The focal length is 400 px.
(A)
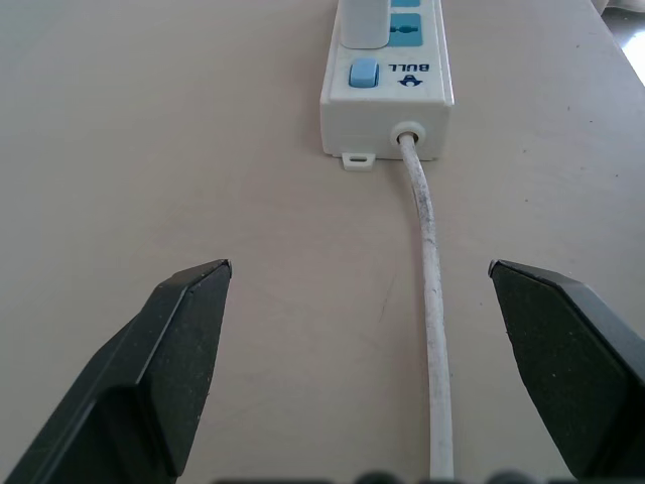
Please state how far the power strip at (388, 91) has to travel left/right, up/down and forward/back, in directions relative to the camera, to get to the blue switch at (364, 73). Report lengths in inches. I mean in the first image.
left: 0.4; up: 0.3; forward: 0.1
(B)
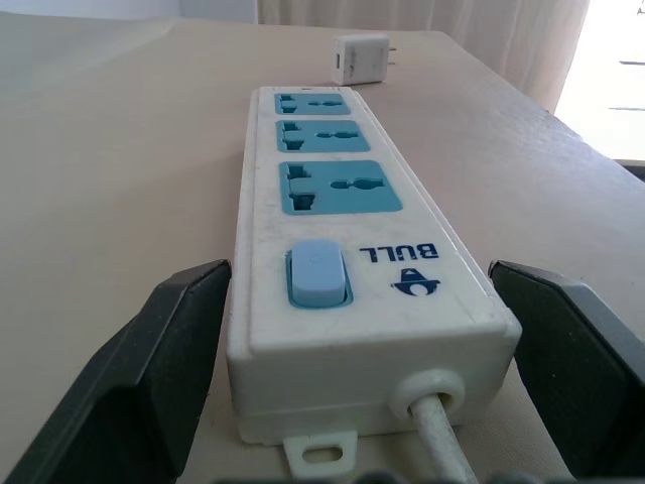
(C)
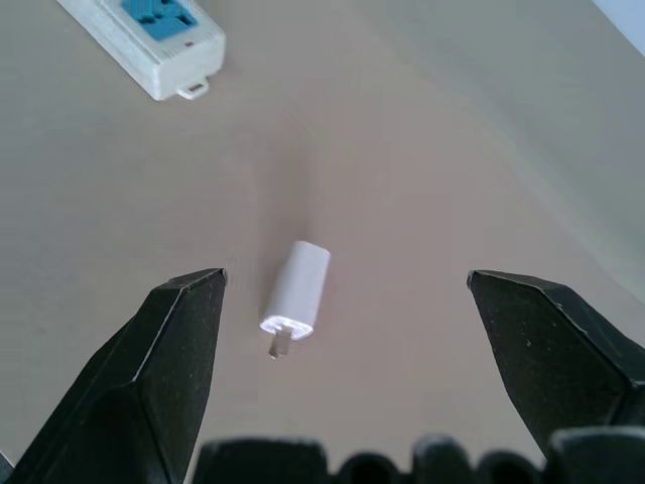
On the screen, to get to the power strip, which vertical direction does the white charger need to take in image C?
up
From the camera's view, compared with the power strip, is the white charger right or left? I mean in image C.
right
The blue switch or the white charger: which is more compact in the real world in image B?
blue switch
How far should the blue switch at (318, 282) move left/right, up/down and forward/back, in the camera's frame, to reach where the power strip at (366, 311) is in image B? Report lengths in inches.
right: 0.4; down: 0.2; back: 0.1
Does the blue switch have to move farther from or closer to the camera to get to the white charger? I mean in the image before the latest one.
farther
